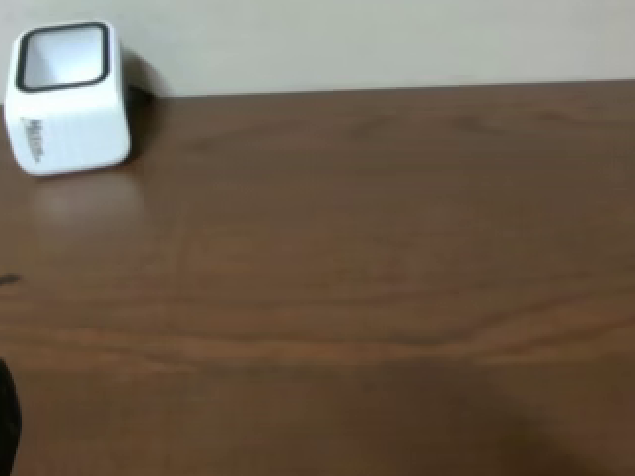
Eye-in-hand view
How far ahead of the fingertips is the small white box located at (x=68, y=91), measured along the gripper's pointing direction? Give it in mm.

Around 382 mm.

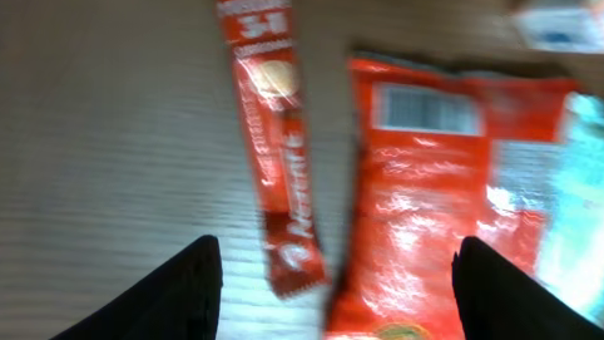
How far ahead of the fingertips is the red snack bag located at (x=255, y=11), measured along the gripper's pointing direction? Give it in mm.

Around 109 mm.

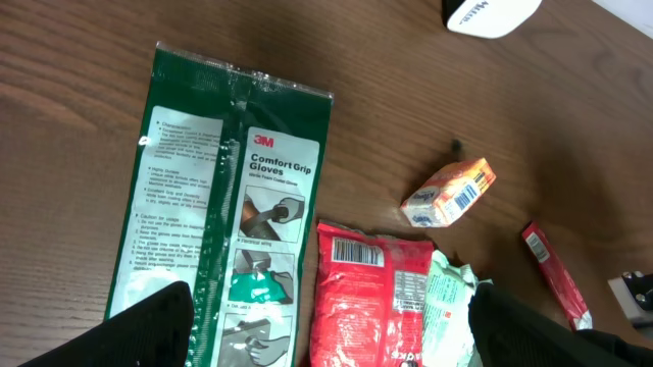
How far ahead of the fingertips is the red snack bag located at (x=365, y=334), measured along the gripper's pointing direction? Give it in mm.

Around 108 mm.

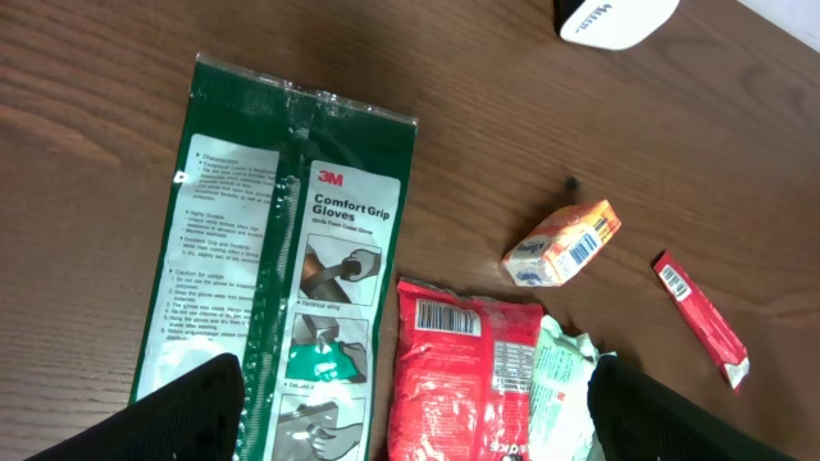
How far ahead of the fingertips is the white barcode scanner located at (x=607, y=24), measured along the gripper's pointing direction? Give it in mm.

Around 306 mm.

